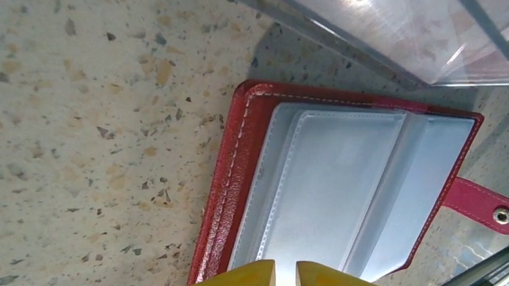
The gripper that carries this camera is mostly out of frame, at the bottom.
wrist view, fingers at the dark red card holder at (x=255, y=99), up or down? up
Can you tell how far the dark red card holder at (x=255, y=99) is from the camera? 0.09 metres
